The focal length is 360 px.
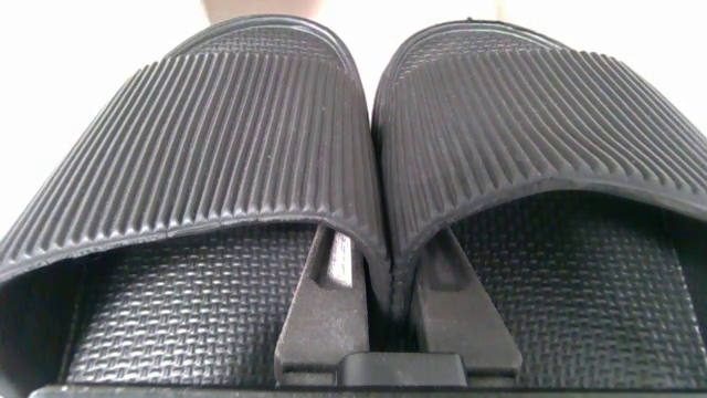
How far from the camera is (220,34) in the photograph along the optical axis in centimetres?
14.3

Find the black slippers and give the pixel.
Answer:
(254, 122)

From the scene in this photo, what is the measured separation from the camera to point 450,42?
0.144 metres

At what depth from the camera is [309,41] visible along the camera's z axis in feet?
0.490

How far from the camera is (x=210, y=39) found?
0.462 feet

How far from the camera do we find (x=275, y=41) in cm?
14.5
